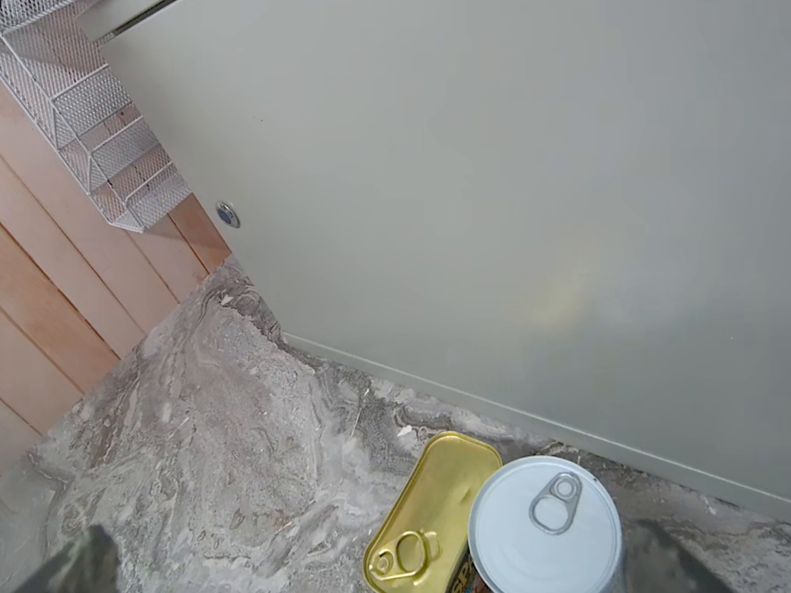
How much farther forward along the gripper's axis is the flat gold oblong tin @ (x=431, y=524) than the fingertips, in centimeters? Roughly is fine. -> The approach depth from the fingertips to the flat gold oblong tin @ (x=431, y=524) is about 14 centimeters.
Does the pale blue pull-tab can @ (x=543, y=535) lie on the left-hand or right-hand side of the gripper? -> With the gripper as reference, the pale blue pull-tab can @ (x=543, y=535) sits to the right.
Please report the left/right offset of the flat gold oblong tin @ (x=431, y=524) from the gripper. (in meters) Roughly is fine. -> Lining my fingers up with the flat gold oblong tin @ (x=431, y=524) takes a sideways move of 0.04 meters to the right.
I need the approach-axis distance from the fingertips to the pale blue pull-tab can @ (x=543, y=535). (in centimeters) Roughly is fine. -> Looking down the gripper's axis, the fingertips are behind the pale blue pull-tab can @ (x=543, y=535) by 11 centimeters.
